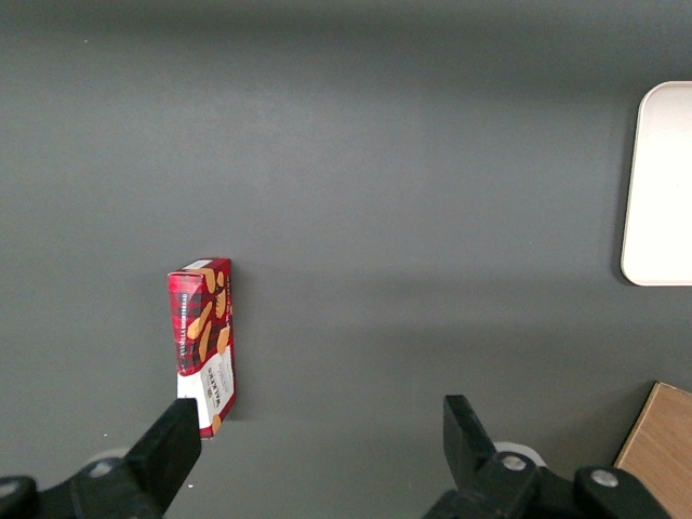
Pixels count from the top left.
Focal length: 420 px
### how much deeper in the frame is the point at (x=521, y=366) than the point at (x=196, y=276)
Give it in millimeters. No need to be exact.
117

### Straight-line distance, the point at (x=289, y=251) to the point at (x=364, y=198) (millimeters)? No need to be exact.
118

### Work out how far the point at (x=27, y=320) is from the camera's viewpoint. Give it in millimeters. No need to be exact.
544

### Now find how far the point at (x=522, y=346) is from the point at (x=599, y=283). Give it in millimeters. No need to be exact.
130

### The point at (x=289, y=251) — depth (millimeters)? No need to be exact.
540

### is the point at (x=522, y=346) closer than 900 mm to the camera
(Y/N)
Y

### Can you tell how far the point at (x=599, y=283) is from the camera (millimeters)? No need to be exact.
554

